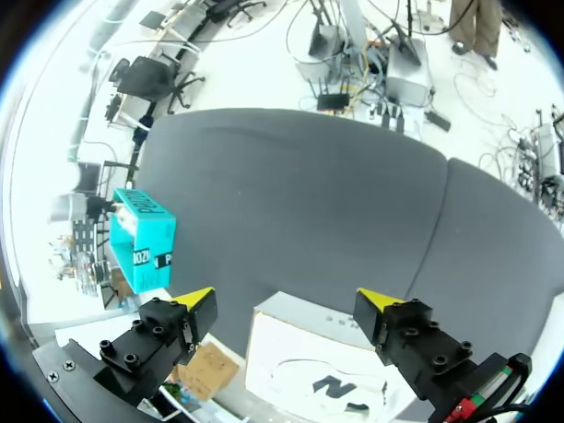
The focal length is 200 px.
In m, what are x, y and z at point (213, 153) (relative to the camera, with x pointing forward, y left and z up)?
(0.536, 0.204, 0.173)

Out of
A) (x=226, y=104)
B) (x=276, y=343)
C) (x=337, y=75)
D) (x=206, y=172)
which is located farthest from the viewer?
(x=226, y=104)

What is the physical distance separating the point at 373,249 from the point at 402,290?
106 millimetres

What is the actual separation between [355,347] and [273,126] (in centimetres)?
49.7

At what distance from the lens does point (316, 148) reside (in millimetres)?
398

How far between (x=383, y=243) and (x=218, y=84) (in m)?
2.13

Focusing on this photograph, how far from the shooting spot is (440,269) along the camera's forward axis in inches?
10.65

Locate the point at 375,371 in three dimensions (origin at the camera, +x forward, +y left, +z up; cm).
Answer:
(29.6, -21.5, -37.1)

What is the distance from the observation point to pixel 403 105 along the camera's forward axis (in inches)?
32.25

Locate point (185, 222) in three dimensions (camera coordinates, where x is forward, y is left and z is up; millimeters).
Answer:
(582, 315, -34)

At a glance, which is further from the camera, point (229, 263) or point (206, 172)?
point (206, 172)

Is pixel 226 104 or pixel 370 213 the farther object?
pixel 226 104

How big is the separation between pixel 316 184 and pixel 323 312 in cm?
26.3

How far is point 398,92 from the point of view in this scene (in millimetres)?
768

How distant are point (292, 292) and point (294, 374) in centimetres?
21.4

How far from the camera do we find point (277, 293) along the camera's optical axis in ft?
1.34

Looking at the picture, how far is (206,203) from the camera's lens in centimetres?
53.5

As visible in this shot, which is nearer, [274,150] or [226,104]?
[274,150]

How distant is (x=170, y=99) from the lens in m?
2.13

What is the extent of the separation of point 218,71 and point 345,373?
256.4cm

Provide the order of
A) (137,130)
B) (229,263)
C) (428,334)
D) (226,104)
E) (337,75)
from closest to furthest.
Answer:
(428,334)
(229,263)
(337,75)
(226,104)
(137,130)

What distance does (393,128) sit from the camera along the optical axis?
84.5 centimetres

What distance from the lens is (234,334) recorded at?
47.9 centimetres
